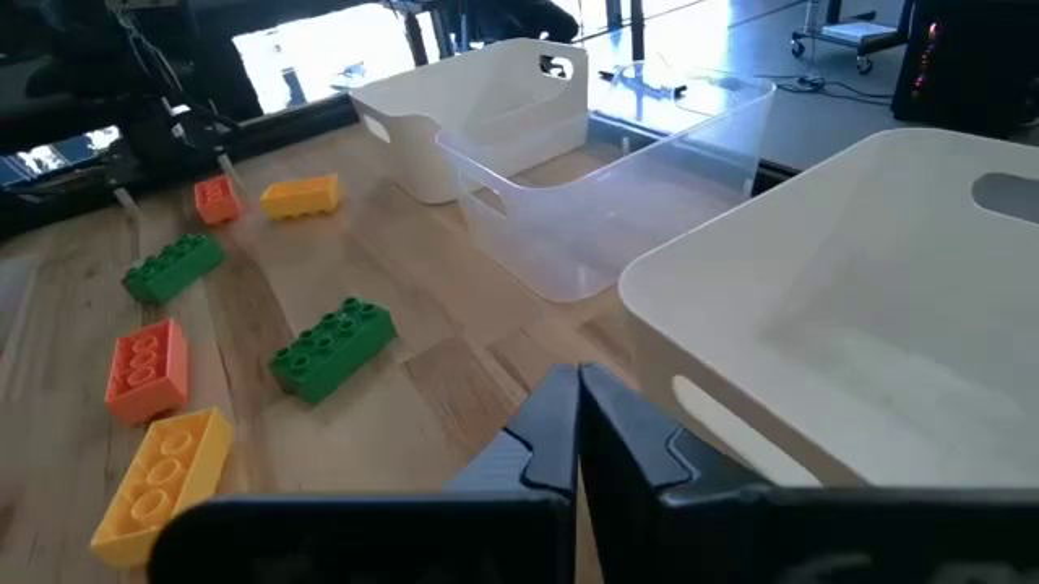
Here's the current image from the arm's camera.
Query: How far is the red-orange block at (146, 391) from the green block at (333, 347) (centimetres)?
Result: 10.1
Query: I'm curious how long the green block at (333, 347) is. Measure in centimetres.
Result: 6.9
Query: The green block at (333, 347): how wide (centimetres)?
Result: 3.4
